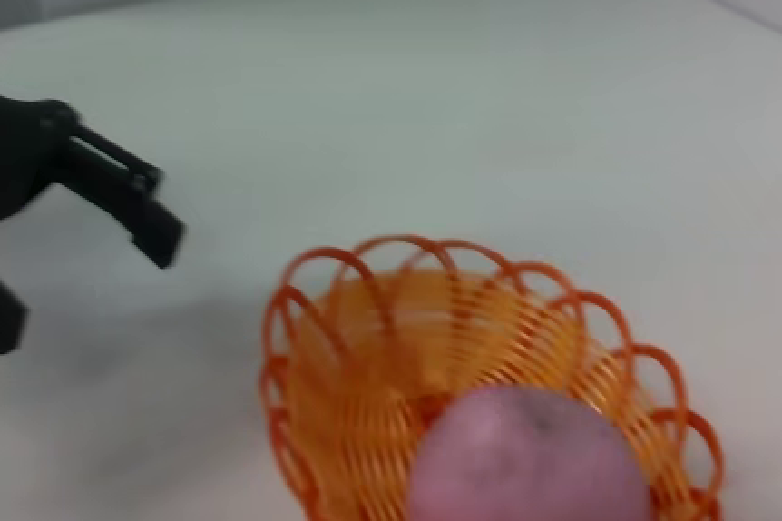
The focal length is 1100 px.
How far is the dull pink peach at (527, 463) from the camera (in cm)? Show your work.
Physical size ≈ 5.9 cm
Endpoints: (414, 463), (637, 463)
Size in pixels = 637 − 414 = 223 px
Depth = focal length × physical size / size in pixels = 1100 × 5.9 / 223 = 29.1 cm
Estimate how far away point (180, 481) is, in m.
0.378
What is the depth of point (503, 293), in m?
0.403
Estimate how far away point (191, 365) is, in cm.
43.3
